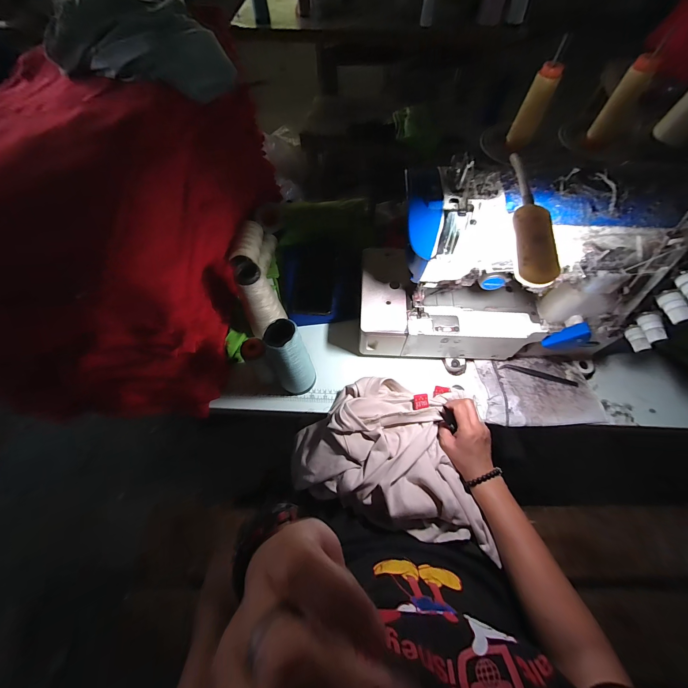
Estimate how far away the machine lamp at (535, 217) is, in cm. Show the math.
Opposite edges: (517, 153), (527, 286)
Real size across the line of sight ≈ 12.7 cm
Size in pixels = sqrt((527 - 517)^2 + (286 - 153)^2) = 133 px
Focal length ≈ 300 px
Distance from the camera = focal length * real size / size in pixels = 300 * 12.7 / 133 = 28.6 cm
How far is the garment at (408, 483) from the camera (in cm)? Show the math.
Opposite edges: (291, 475), (496, 544)
Real size across the line of sight ≈ 35.7 cm
Size in pixels = sqrt((496 - 291)^2 + (544 - 475)^2) = 216 px
Distance from the camera = focal length * real size / size in pixels = 300 * 35.7 / 216 = 49.6 cm
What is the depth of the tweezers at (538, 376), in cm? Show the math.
Opposite edges: (499, 365), (578, 383)
Real size across the line of sight ≈ 14.8 cm
Size in pixels = sqrt((578 - 499)^2 + (383 - 365)^2) = 81 px
Distance from the camera = focal length * real size / size in pixels = 300 * 14.8 / 81 = 54.8 cm
